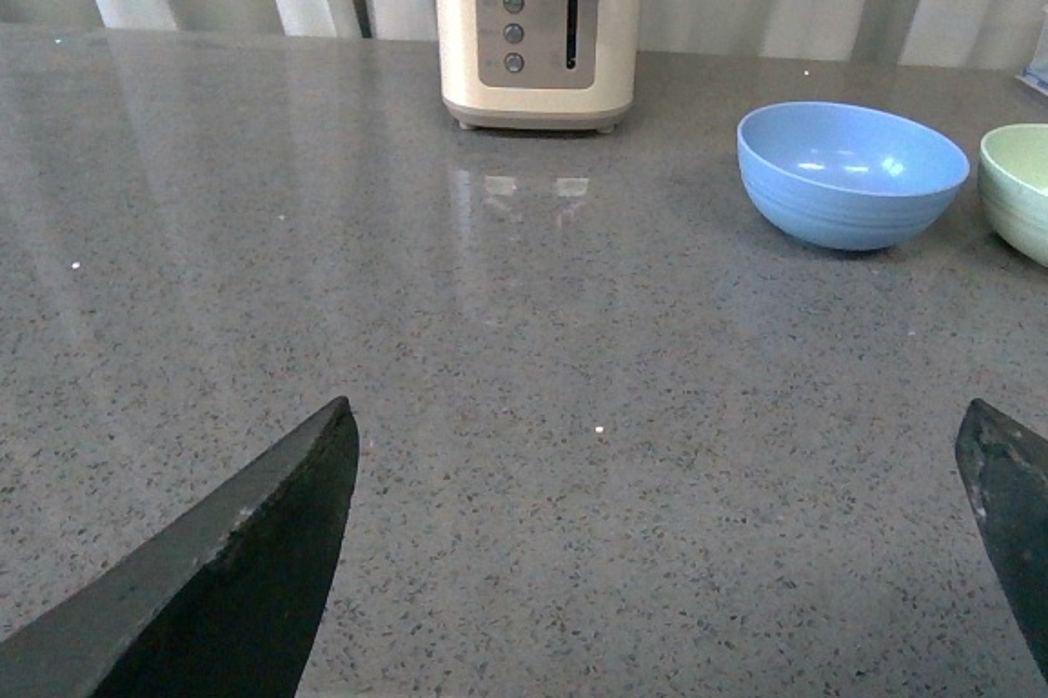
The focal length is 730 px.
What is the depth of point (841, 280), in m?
0.409
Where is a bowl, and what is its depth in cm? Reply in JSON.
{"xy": [861, 153], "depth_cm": 48.3}
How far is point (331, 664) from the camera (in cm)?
21.9
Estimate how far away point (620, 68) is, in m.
0.533
